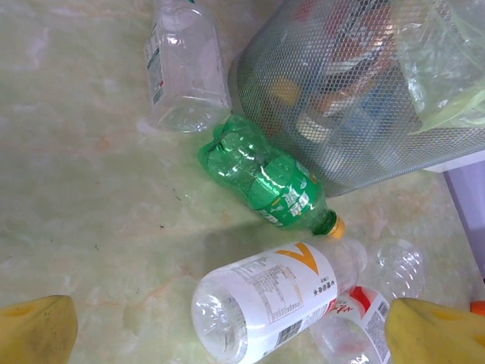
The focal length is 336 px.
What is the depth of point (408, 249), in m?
0.374
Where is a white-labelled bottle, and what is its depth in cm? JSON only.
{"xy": [269, 304], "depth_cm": 21.5}
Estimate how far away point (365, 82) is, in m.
0.250
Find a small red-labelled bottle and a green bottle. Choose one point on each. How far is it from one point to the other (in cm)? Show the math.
Small red-labelled bottle: pixel (355, 326), depth ≈ 27.9 cm
Green bottle: pixel (269, 176), depth ≈ 28.4 cm
Difference across the image ≈ 14.5 cm
Depth difference = 28.4 - 27.9 = 0.5 cm
Distance = √(difference across the image² + depth difference²) = √(14.5² + 0.5²) = 14.5 cm
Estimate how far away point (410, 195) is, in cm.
54.6
